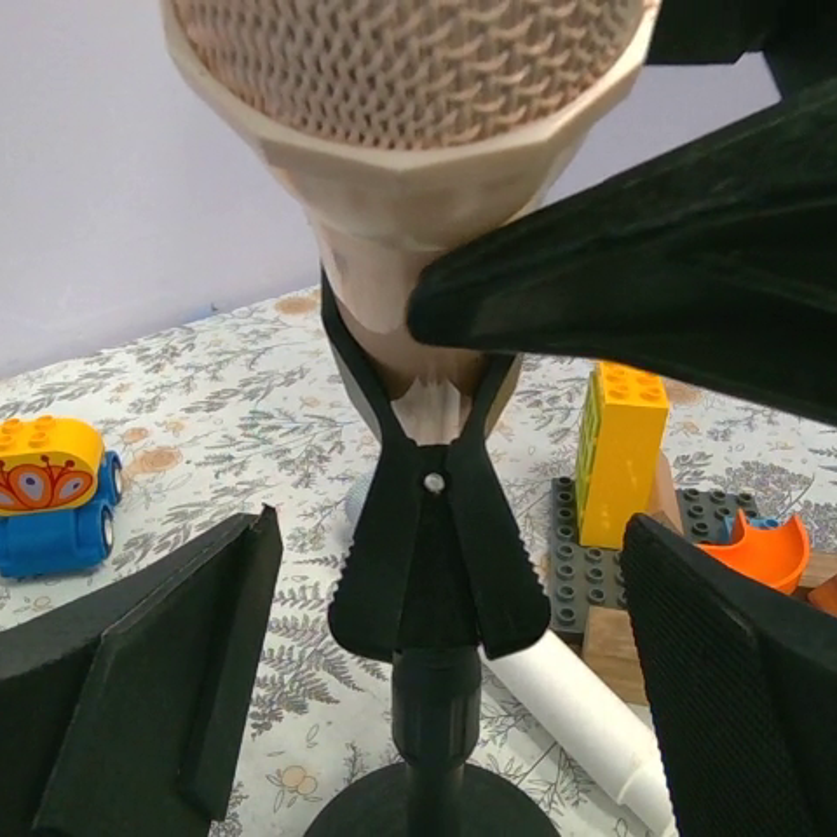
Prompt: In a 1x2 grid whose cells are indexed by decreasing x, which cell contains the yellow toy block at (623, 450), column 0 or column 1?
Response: Column 0

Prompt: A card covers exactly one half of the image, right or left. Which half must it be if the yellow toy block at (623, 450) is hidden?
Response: Right

